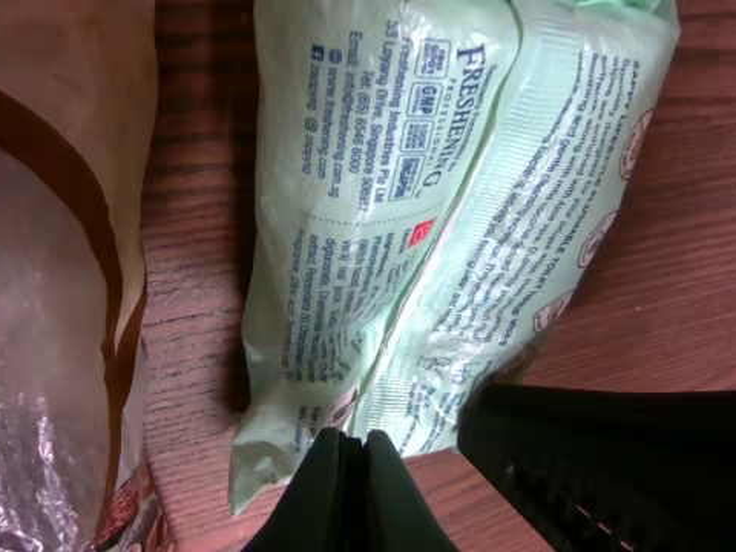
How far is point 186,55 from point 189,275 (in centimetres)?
4.2

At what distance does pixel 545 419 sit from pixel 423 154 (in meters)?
0.07

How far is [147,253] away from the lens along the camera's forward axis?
9.5cm

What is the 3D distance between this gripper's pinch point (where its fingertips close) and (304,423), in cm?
1.2

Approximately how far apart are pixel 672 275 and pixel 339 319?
124 mm

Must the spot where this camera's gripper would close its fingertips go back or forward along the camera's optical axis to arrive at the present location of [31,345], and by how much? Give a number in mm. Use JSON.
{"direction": "back", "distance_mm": 18}

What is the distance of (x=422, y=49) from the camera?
0.213 ft

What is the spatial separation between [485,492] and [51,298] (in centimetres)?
16.5

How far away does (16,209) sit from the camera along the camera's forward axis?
0.07 m

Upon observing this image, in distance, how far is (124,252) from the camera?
0.09m

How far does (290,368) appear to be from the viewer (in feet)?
0.31

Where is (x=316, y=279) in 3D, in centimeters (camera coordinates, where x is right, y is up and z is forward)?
(-0.9, -0.1, 8.3)

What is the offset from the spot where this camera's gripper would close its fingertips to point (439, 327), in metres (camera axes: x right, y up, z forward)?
(0.019, 0.023, 0.010)

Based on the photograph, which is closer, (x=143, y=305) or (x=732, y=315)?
(x=143, y=305)

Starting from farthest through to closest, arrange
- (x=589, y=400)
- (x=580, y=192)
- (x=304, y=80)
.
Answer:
(x=589, y=400) → (x=580, y=192) → (x=304, y=80)

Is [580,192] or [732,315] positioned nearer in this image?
[580,192]

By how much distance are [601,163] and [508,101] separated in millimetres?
22

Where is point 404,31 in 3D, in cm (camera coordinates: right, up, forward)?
(0.5, 3.1, 6.3)

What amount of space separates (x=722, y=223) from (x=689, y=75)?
57mm

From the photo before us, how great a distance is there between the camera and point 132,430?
0.10m

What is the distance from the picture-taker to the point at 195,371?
113 mm

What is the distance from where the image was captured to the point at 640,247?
0.15m

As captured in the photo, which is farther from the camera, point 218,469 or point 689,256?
point 689,256

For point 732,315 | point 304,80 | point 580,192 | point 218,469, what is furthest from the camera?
point 732,315

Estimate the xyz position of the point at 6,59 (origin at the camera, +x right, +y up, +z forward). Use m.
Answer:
(-0.046, 0.028, 0.061)

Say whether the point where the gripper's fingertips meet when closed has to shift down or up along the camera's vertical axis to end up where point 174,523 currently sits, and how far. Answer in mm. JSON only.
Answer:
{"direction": "down", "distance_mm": 35}

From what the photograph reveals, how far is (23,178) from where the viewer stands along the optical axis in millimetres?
67
